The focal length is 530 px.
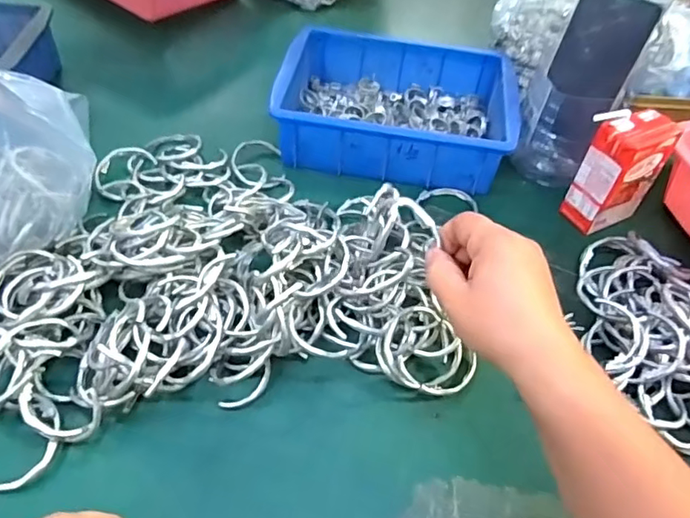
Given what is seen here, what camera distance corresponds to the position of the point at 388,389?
0.40 meters

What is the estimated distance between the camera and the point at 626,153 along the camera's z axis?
1.476ft

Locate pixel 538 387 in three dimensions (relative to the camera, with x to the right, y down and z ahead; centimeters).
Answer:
(10.4, 6.8, 28.4)

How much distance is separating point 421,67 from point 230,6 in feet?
1.13

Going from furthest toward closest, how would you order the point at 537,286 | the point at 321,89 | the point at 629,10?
the point at 321,89
the point at 629,10
the point at 537,286

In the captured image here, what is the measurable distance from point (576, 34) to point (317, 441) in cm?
44.0

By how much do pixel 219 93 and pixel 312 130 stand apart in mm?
204

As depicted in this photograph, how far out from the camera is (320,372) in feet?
1.34

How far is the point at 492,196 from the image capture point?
1.845 feet

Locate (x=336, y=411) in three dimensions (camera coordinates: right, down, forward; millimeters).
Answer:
(-6, 112, 390)

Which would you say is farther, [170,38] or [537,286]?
[170,38]

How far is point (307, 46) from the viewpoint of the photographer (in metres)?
0.60

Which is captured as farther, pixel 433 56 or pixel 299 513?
pixel 433 56

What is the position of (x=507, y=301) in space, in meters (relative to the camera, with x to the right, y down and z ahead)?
(0.091, 0.024, 0.297)

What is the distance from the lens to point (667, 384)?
1.321 ft

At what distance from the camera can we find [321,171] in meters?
0.56

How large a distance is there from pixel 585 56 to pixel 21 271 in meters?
0.53

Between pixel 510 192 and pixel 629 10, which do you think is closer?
pixel 629 10

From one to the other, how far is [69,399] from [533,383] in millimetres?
314

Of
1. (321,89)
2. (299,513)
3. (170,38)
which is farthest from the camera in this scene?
(170,38)

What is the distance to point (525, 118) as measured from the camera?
55.2 cm

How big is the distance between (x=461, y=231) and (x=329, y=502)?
0.650 ft

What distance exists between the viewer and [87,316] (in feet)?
1.37
